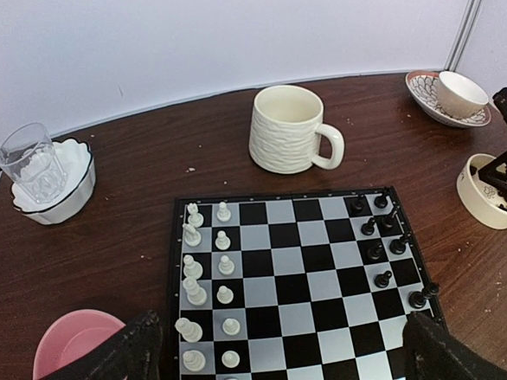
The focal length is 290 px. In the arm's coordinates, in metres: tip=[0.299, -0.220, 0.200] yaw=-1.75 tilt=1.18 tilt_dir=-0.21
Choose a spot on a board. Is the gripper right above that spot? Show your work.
Board: at (313, 314)
Spot straight below the gripper: (269, 375)
Gap right in the image ≈ 0.040 m
Gap up in the image ≈ 0.060 m
Image right, in the arm's axes = (cos(yaw), sin(yaw)) = (cos(-1.75), sin(-1.75)) = (-0.178, -0.984)
Image up, in the arm's axes = (-sin(yaw), cos(yaw)) = (0.984, -0.178)
Move = gap right × image right + gap up × image up = 0.040 × (-0.178, -0.984) + 0.060 × (0.984, -0.178) = (0.052, -0.050) m
New position = tip + move = (0.299, -0.220) + (0.052, -0.050) = (0.351, -0.270) m
Distance to move = √(0.052² + (-0.050)²) = 0.072 m
Lined up (within 0.02 m)? 0.072 ≥ 0.02, so no
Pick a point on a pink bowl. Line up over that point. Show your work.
Pink bowl: at (80, 330)
Spot straight below the gripper: (269, 375)
Gap right in the image ≈ -0.194 m
Gap up in the image ≈ 0.015 m
Image right, in the arm's axes = (cos(yaw), sin(yaw)) = (cos(-1.75), sin(-1.75)) = (-0.178, -0.984)
Image up, in the arm's axes = (-sin(yaw), cos(yaw)) = (0.984, -0.178)
Move = gap right × image right + gap up × image up = -0.194 × (-0.178, -0.984) + 0.015 × (0.984, -0.178) = (0.049, 0.188) m
New position = tip + move = (0.299, -0.220) + (0.049, 0.188) = (0.348, -0.032) m
Distance to move = √(0.049² + 0.188²) = 0.194 m
Lined up before moving (within 0.02 m)? 0.194 ≥ 0.02, so no
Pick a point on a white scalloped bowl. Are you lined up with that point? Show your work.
White scalloped bowl: at (75, 155)
Spot straight below the gripper: (269, 375)
Gap right in the image ≈ -0.299 m
Gap up in the image ≈ 0.246 m
Image right, in the arm's axes = (cos(yaw), sin(yaw)) = (cos(-1.75), sin(-1.75)) = (-0.178, -0.984)
Image up, in the arm's axes = (-sin(yaw), cos(yaw)) = (0.984, -0.178)
Move = gap right × image right + gap up × image up = -0.299 × (-0.178, -0.984) + 0.246 × (0.984, -0.178) = (0.295, 0.250) m
New position = tip + move = (0.299, -0.220) + (0.295, 0.250) = (0.594, 0.030) m
Distance to move = √(0.295² + 0.250²) = 0.387 m
Lined up (within 0.02 m)? 0.387 ≥ 0.02, so no
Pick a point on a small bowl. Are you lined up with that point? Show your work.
Small bowl: at (481, 198)
Spot straight below the gripper: (269, 375)
Gap right in the image ≈ 0.294 m
Gap up in the image ≈ 0.199 m
Image right, in the arm's axes = (cos(yaw), sin(yaw)) = (cos(-1.75), sin(-1.75)) = (-0.178, -0.984)
Image up, in the arm's axes = (-sin(yaw), cos(yaw)) = (0.984, -0.178)
Move = gap right × image right + gap up × image up = 0.294 × (-0.178, -0.984) + 0.199 × (0.984, -0.178) = (0.143, -0.325) m
New position = tip + move = (0.299, -0.220) + (0.143, -0.325) = (0.442, -0.545) m
Distance to move = √(0.143² + (-0.325)²) = 0.355 m
Lined up (within 0.02 m)? 0.355 ≥ 0.02, so no
